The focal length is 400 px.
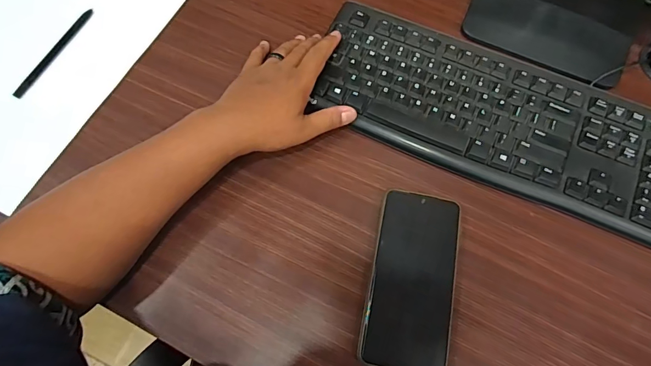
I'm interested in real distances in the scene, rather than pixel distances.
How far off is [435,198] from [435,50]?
176 mm

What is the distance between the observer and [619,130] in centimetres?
40.8

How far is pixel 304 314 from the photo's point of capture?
366mm

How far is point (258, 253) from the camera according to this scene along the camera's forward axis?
39.0 cm

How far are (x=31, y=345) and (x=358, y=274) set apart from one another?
0.839 ft

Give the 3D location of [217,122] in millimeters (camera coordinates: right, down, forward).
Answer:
(-98, -55, 364)

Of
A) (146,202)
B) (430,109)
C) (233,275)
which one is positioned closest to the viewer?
(146,202)

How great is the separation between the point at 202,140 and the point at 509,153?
0.301 metres

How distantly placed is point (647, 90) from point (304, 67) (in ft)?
1.311

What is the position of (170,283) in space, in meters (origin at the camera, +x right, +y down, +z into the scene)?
(-0.147, 0.096, 0.380)

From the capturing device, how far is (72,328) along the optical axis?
12.87 inches

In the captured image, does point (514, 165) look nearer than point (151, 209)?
No

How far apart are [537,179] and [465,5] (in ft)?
0.807

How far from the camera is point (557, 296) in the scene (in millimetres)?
372

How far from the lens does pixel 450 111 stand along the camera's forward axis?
1.384 feet

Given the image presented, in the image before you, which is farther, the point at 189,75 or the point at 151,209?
the point at 189,75

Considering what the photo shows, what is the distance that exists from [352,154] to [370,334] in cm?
18.0

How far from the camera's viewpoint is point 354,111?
16.44 inches

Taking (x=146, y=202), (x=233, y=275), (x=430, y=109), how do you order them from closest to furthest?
(x=146, y=202) → (x=233, y=275) → (x=430, y=109)

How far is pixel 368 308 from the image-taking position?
0.362 m

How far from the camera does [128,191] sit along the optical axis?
0.339 metres

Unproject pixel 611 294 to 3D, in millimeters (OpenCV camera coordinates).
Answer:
(270, 106, 372)
